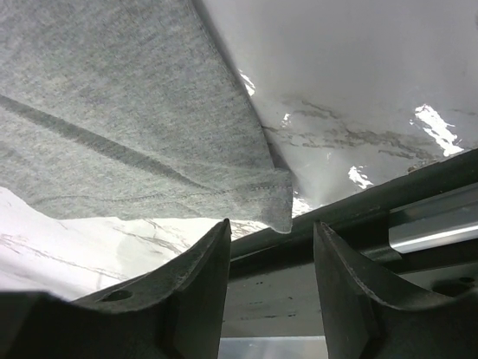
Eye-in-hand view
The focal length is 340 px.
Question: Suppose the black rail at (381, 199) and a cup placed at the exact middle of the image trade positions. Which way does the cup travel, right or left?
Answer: right

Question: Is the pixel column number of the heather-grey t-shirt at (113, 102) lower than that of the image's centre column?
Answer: yes

